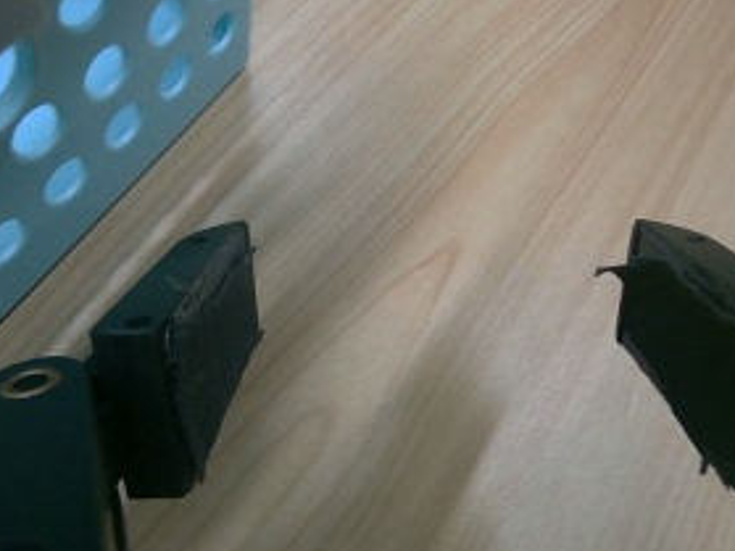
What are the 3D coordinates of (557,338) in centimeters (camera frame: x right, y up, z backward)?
(4.6, -1.5, -13.6)

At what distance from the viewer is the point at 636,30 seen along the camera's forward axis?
0.178 meters

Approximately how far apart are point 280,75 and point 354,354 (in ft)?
0.248

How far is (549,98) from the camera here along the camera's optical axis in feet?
0.530

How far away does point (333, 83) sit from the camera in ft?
0.497

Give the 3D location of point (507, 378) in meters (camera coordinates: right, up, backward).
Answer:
(0.032, -0.024, -0.130)

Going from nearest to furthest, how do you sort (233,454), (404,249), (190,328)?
1. (190,328)
2. (233,454)
3. (404,249)

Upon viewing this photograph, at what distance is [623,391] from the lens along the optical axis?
13.4cm

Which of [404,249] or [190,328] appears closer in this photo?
[190,328]

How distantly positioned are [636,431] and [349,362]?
2.74 inches

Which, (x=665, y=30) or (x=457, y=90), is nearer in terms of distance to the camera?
(x=457, y=90)

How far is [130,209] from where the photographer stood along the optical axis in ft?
0.427

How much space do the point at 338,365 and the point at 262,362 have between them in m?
0.016

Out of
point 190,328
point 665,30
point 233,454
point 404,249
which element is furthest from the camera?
point 665,30

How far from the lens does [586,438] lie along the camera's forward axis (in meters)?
0.128

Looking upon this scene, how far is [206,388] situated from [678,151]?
0.494 ft

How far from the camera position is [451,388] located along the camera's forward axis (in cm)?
12.7

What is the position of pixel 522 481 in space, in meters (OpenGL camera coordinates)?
(0.034, -0.045, -0.122)

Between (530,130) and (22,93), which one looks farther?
(530,130)

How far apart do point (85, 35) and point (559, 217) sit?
0.370 ft

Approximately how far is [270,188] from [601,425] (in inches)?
3.77

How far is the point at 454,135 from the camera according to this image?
0.152m

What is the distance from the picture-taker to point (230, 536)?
4.33 inches
